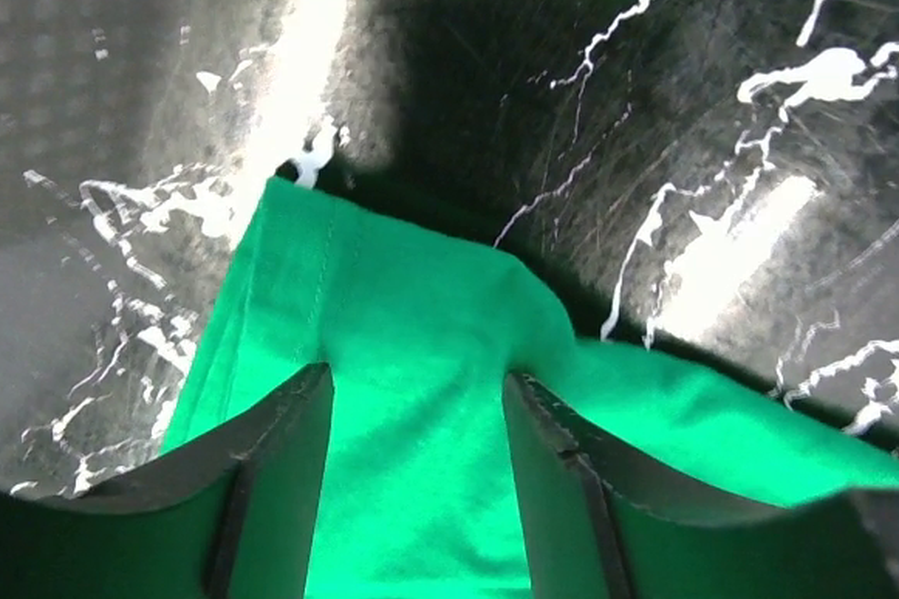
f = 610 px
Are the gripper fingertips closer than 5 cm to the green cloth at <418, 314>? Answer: Yep
